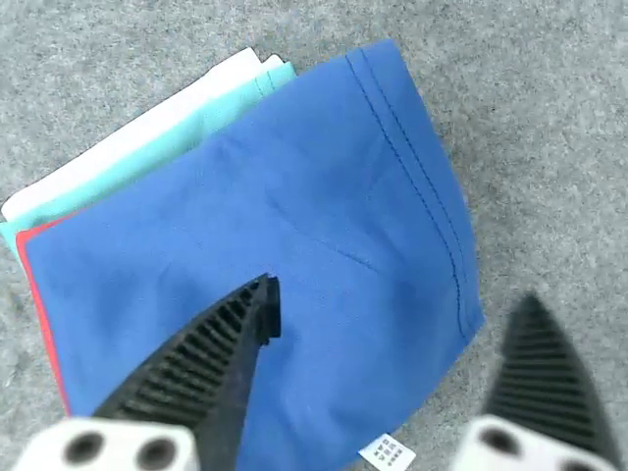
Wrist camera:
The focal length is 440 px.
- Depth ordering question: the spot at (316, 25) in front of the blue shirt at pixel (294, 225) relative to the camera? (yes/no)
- no
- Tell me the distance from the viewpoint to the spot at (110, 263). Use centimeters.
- approximately 21.8 centimeters
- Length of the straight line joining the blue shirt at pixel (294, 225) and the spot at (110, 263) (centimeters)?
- approximately 9.2 centimeters
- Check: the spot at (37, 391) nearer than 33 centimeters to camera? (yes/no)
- yes
